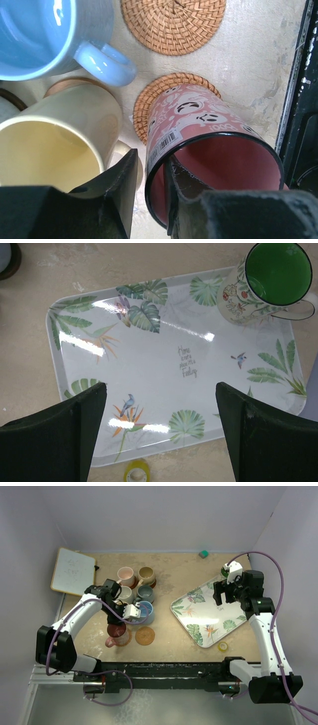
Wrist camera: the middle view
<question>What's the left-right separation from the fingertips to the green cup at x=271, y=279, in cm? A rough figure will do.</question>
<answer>19 centimeters to the right</answer>
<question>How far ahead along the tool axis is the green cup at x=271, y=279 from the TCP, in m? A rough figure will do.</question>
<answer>roughly 0.25 meters</answer>
